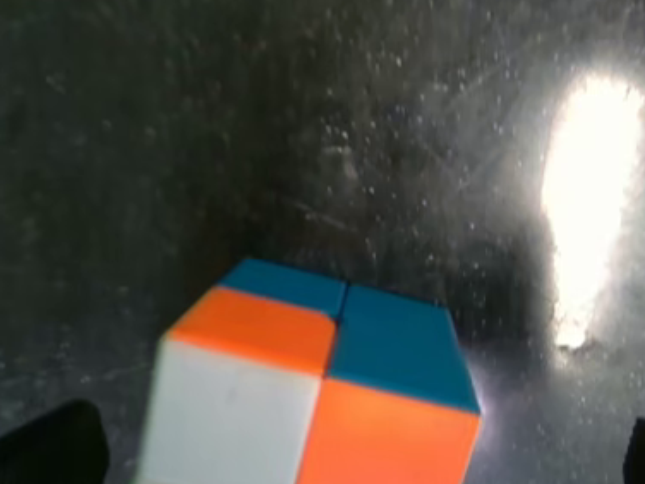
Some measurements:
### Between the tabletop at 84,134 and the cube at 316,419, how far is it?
3.7 in

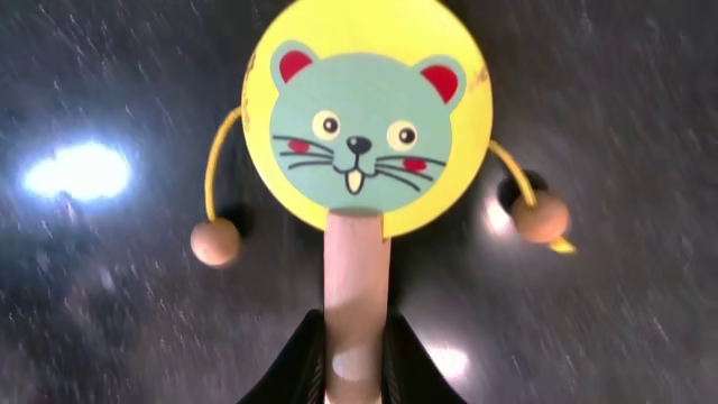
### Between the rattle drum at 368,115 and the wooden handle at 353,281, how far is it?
1.3 in

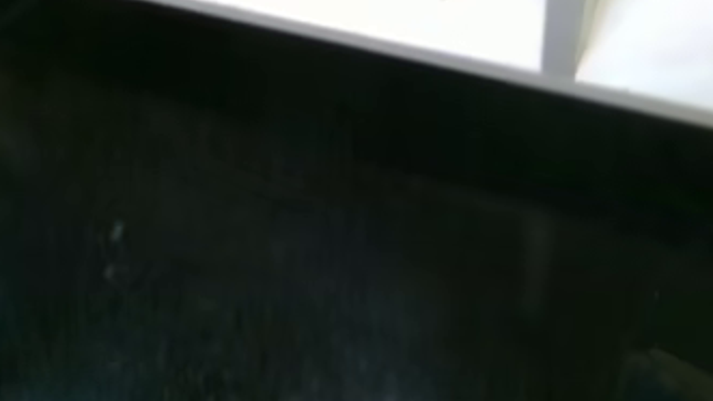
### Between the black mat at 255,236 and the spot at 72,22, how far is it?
8.6 in

